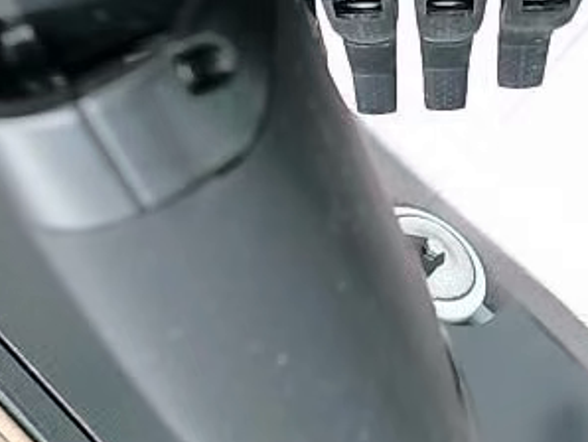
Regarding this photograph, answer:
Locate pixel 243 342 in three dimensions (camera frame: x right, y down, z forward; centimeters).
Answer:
(-0.5, 1.3, 6.7)

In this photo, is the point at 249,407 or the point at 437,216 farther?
the point at 437,216

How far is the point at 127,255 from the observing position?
6.0 centimetres

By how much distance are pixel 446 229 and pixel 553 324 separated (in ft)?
0.479

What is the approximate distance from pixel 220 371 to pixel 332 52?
0.124 metres

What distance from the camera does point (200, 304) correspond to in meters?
0.064

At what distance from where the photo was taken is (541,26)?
0.429 ft

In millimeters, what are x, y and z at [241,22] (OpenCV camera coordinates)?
(-5, -19, 56)

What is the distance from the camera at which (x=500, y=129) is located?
0.545 m

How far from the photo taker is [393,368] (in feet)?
0.255

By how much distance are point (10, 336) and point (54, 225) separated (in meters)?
0.362

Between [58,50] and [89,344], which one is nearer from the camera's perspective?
[58,50]

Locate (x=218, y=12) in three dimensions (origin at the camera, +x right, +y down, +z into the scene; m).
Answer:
(-0.007, -0.019, 0.055)

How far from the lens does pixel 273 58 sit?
0.191 ft

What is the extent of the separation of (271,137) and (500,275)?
23.16 inches

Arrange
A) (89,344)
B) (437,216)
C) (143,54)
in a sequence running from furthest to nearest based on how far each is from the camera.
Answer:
(437,216), (89,344), (143,54)

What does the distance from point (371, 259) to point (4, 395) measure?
34.8 centimetres

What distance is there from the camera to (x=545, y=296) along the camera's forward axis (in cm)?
58.6

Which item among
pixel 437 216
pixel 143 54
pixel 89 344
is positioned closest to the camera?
pixel 143 54

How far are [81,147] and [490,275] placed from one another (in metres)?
0.600

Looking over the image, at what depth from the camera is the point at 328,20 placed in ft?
0.456

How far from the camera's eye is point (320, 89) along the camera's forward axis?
0.064 m
